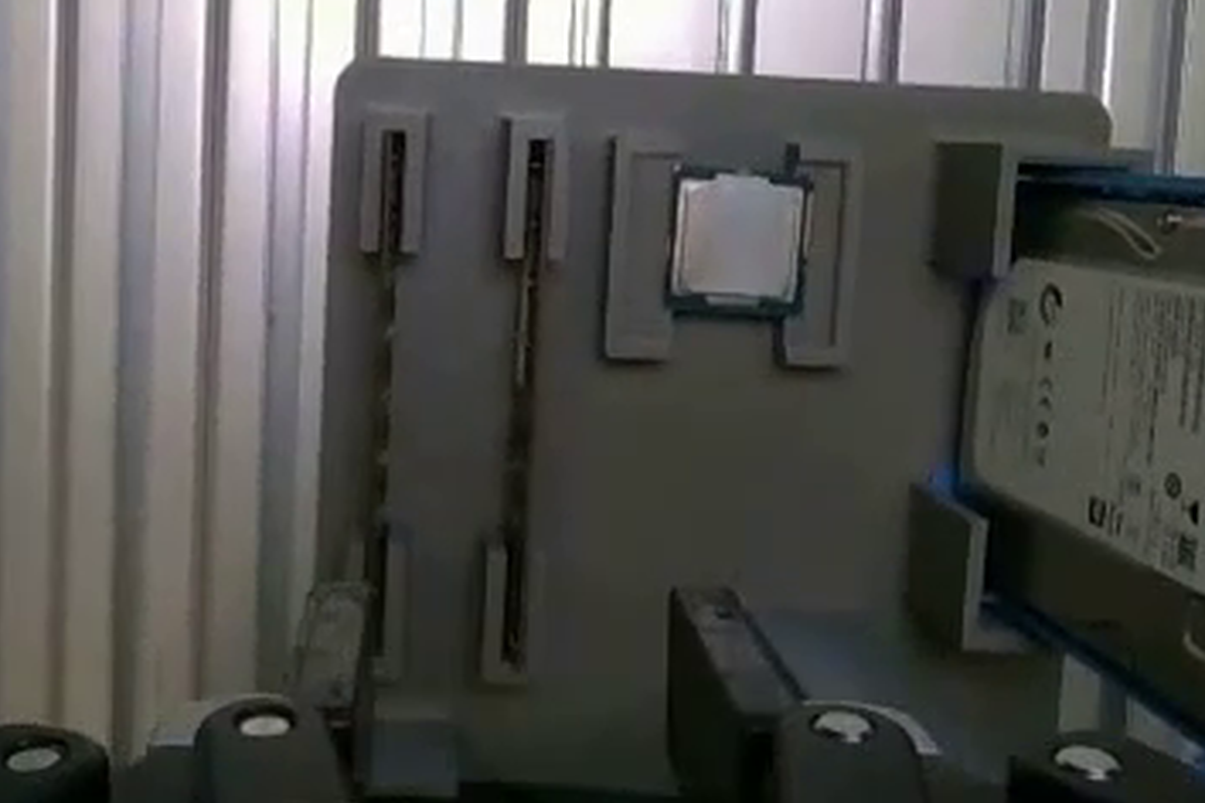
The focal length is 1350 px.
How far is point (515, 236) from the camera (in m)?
0.33
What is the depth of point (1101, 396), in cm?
29.3
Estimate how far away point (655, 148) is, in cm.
34.4
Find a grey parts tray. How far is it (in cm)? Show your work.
Location: (648, 338)
Endpoints: (325, 420), (950, 449)
Apparent size = √((950 - 325)² + (449 - 420)²) = 626 px
Real size ≈ 16.9 cm
Distance = focal length · real size / apparent size = 1350 · 16.9 / 626 = 36.4 cm
